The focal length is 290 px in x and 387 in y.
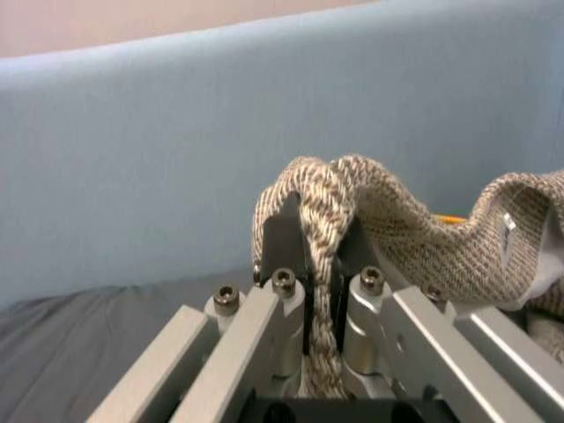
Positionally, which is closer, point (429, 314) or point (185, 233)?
point (429, 314)

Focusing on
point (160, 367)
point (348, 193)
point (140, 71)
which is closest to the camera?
point (160, 367)

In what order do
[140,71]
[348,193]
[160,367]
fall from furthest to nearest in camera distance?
[140,71]
[348,193]
[160,367]

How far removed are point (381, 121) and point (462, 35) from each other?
0.201 meters

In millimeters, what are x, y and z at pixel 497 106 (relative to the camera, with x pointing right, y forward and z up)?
(476, 618, 177)

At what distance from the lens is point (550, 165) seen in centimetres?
63.3

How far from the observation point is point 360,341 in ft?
0.300

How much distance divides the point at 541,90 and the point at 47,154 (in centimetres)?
102.7

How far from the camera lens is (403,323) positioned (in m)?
0.075

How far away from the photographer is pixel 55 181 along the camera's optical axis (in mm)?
563

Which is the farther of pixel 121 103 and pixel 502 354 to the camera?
pixel 121 103

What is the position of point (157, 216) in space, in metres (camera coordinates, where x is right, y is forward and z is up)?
(-0.257, 0.603, -0.003)

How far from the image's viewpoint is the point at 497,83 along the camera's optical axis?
60.4 cm

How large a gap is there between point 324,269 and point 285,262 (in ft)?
0.045

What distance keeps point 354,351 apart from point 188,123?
536 millimetres

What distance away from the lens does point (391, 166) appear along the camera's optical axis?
62.6 cm

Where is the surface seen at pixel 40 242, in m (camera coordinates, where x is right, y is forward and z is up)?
(-0.498, 0.591, -0.044)

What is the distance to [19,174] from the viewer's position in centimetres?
55.2

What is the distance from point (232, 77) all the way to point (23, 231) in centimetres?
48.9

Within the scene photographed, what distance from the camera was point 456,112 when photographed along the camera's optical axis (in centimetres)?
61.1

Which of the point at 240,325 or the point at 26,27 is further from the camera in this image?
the point at 26,27

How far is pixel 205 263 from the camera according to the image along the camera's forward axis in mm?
642

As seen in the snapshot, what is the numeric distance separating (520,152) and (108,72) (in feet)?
2.907
